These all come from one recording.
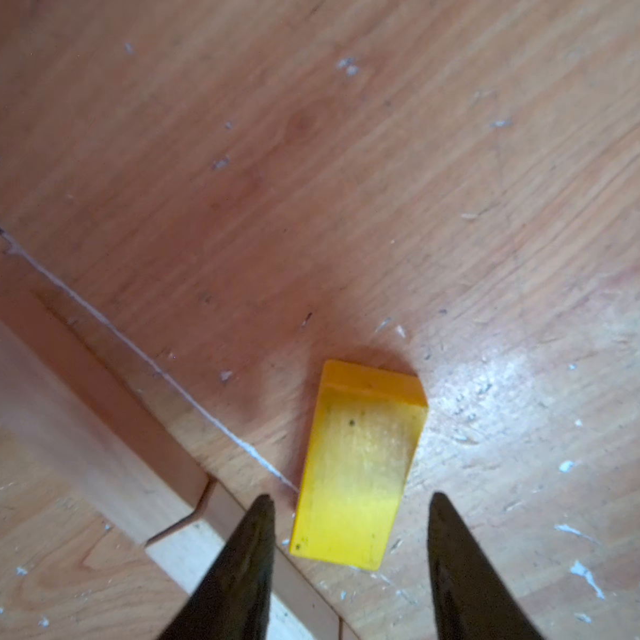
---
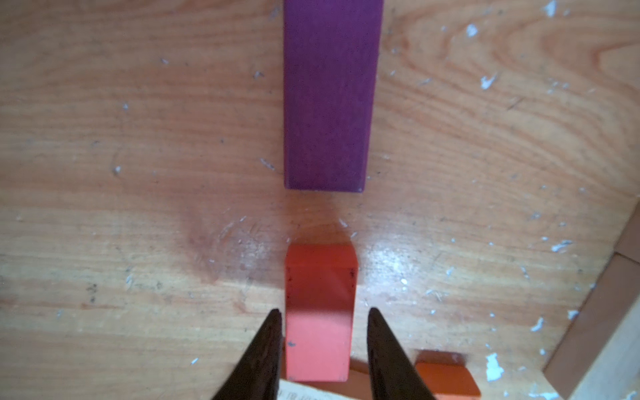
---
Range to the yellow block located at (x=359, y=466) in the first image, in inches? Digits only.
3.9
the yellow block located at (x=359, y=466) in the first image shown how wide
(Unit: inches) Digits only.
1.2
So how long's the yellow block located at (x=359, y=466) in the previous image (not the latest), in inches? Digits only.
2.4
